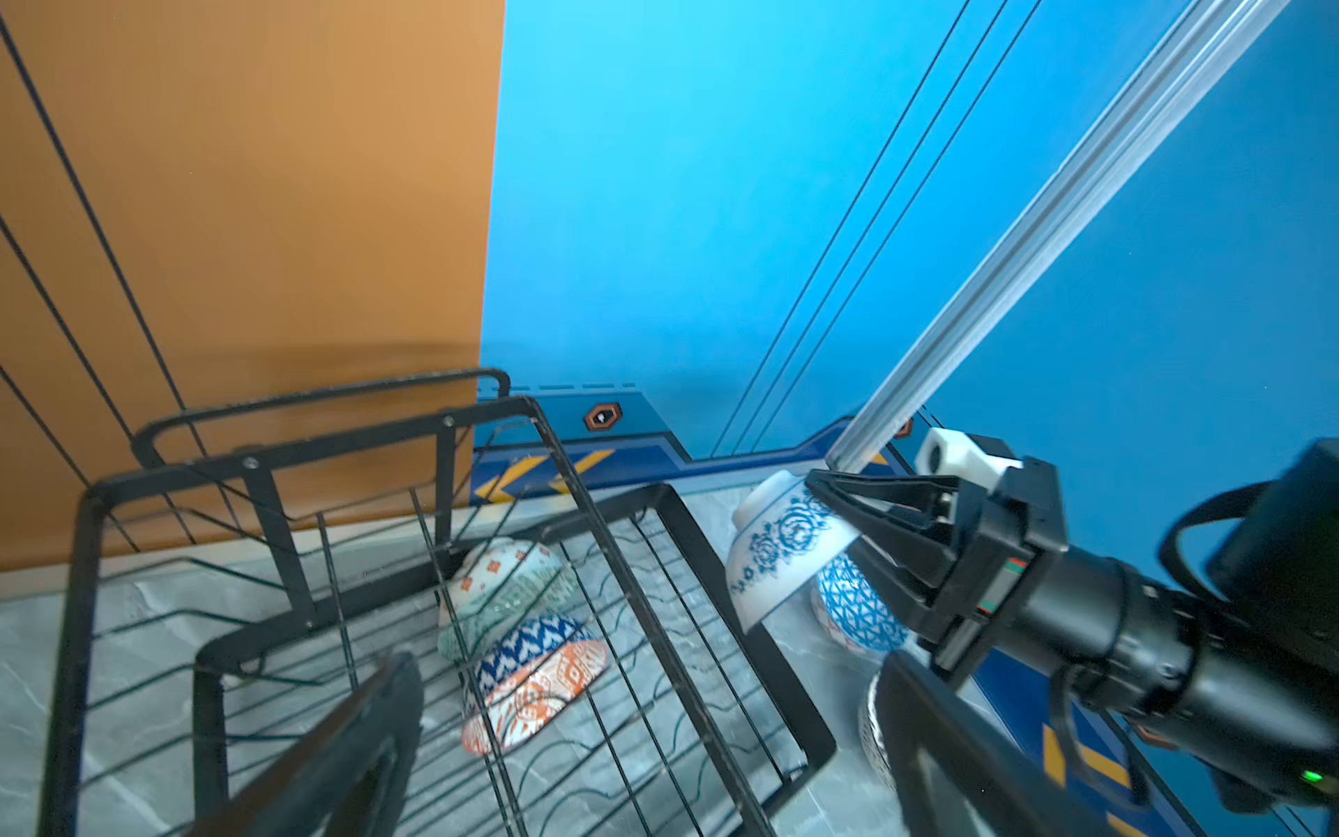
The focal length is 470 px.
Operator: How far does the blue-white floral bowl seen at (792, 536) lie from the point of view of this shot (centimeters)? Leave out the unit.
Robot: 25
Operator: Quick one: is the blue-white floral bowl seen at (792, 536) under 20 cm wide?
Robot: yes
